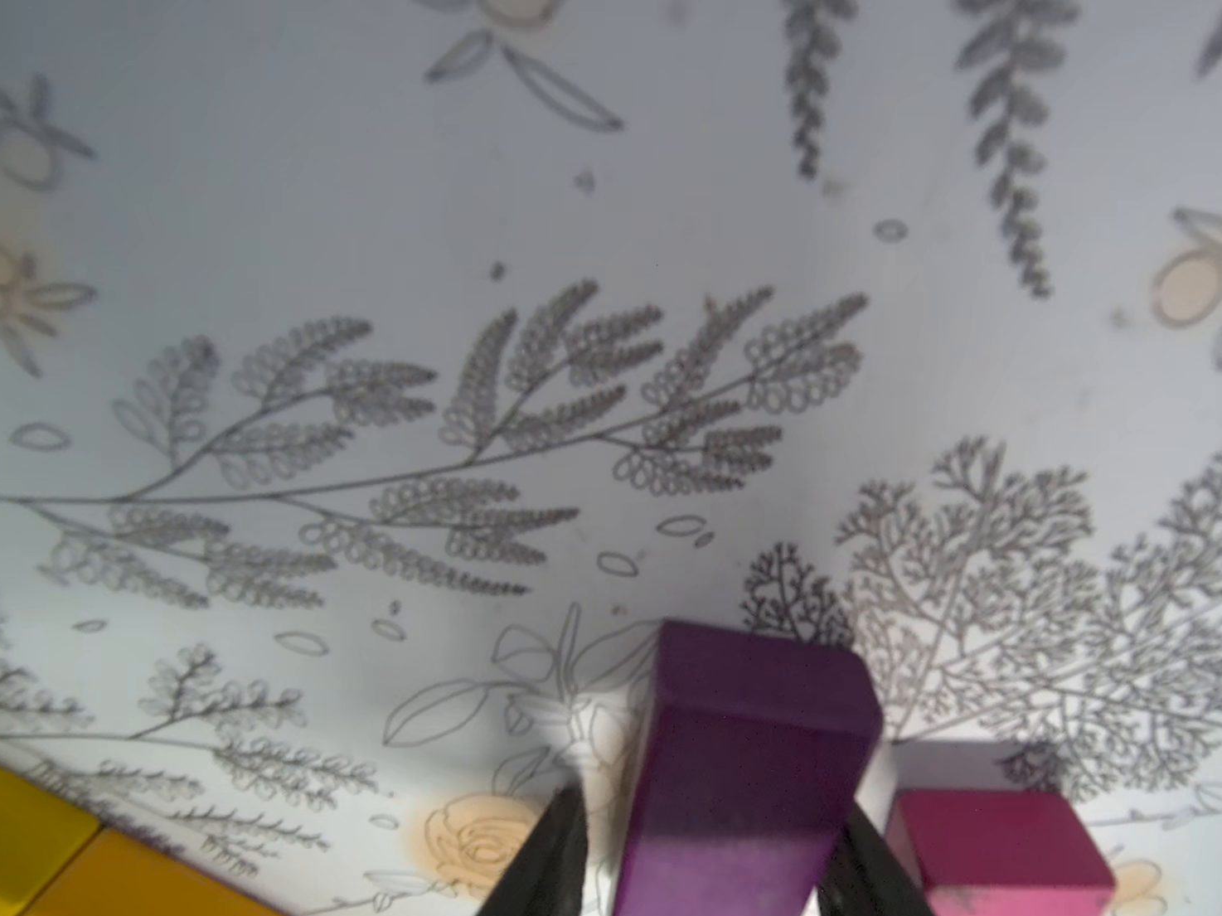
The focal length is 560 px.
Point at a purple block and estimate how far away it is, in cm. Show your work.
Pixel: (764, 710)
Edges: (635, 796), (839, 832)
Apparent size = √((839 - 635)² + (832 - 796)²) = 207 px
Real size ≈ 2.9 cm
Depth = focal length × real size / apparent size = 560 × 2.9 / 207 = 7.8 cm
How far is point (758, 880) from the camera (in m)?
0.085
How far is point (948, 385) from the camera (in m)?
0.064
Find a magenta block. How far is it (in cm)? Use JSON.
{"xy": [1008, 865], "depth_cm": 8.3}
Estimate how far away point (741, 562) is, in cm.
7.4
